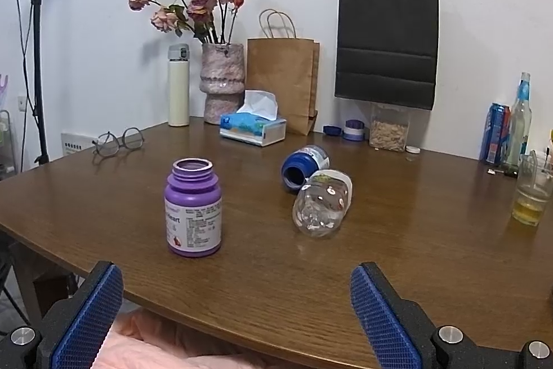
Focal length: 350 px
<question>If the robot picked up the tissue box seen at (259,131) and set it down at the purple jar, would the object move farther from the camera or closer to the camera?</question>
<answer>closer</answer>
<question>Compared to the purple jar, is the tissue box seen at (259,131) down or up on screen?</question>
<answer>up</answer>
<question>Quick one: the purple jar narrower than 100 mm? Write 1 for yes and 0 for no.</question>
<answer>1</answer>
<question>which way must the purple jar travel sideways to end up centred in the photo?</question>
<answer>right</answer>
